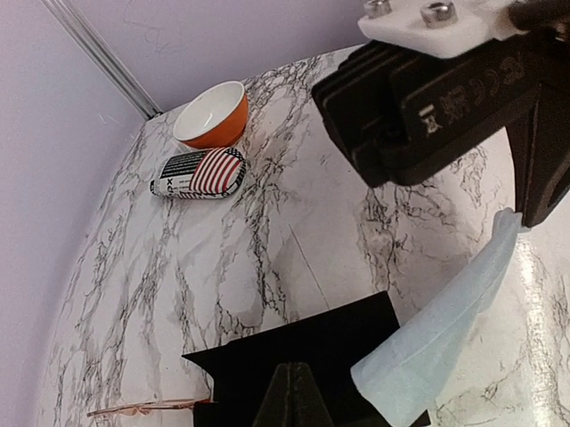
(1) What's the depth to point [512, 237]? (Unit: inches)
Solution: Roughly 5 inches.
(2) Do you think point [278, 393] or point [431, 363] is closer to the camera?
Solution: Point [278, 393].
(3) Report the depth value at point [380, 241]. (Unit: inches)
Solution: Roughly 10 inches.
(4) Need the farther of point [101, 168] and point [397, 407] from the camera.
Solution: Point [101, 168].
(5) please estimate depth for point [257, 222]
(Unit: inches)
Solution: Roughly 12 inches.
